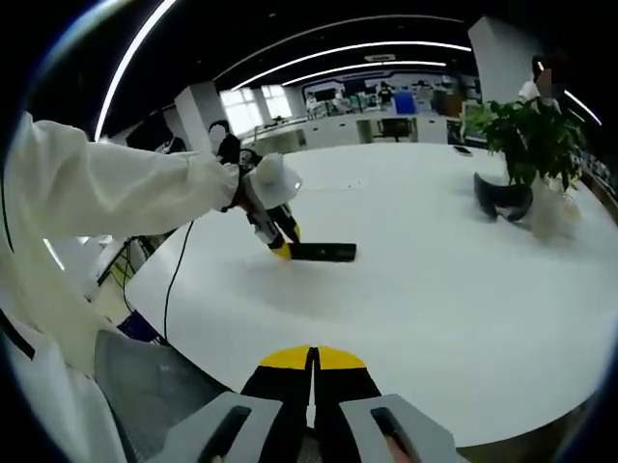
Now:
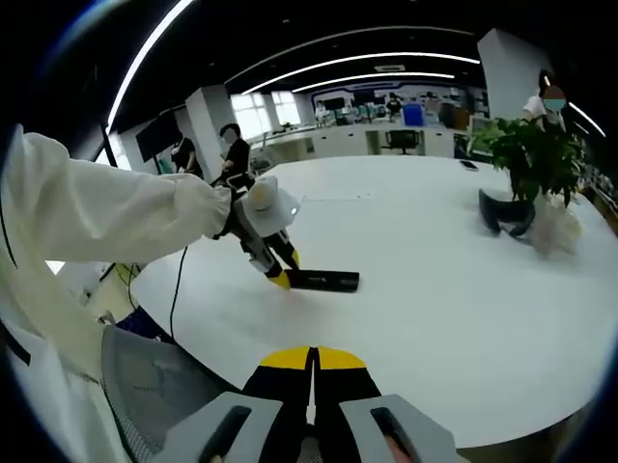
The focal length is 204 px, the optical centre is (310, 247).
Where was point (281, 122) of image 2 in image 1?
[272, 115]
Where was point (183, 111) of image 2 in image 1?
[173, 110]
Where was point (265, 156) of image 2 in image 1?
[256, 150]
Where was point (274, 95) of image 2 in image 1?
[264, 89]
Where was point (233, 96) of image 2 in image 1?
[222, 93]
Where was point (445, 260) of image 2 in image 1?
[442, 248]
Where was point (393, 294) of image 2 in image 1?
[389, 285]
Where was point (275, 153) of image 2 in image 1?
[267, 147]
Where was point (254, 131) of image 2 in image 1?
[245, 126]
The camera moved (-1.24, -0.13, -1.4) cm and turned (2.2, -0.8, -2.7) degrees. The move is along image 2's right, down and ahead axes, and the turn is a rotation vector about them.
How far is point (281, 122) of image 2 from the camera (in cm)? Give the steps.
Match in image 1: (272, 115)
Lens distortion: too large to triangulate
Depth: about 475.4 cm
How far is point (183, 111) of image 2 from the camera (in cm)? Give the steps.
Match in image 1: (173, 110)
Lens distortion: too large to triangulate
Depth: about 310.0 cm
